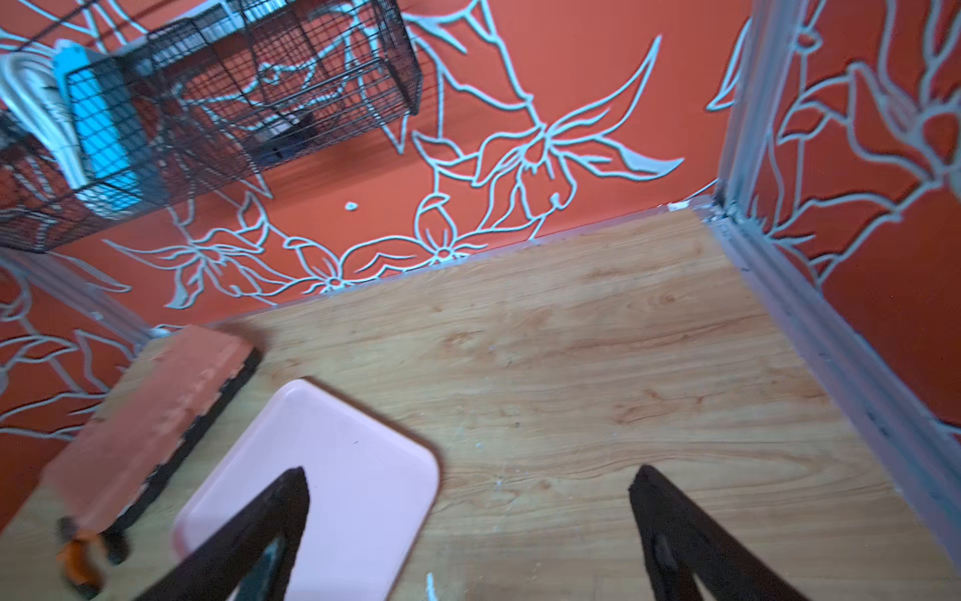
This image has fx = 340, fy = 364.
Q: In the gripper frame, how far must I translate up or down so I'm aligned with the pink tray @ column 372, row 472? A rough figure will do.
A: Down 258 millimeters
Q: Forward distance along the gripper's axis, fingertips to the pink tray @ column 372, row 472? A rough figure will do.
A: Approximately 198 millimeters
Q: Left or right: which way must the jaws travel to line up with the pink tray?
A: Left
